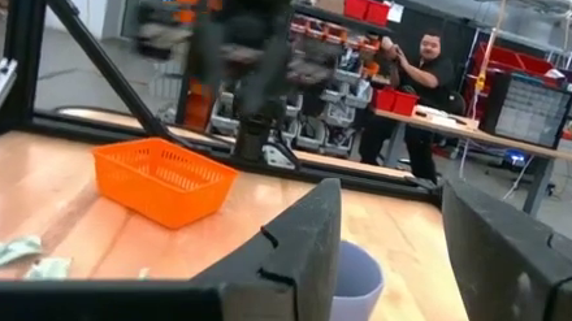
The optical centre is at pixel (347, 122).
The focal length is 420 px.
Question: With axes x right, y down, z forward, give the vector in cm that goes from the camera to the cup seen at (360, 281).
Answer: (0.9, 12.8, 34.2)

